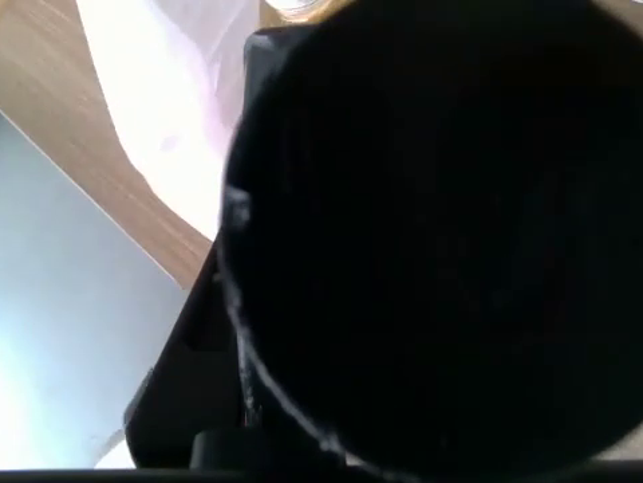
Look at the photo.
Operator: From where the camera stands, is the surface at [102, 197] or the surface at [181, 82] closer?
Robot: the surface at [181, 82]
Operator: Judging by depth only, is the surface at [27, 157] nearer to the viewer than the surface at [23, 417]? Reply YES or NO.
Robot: NO
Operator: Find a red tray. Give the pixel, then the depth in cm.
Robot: I don't see a red tray.
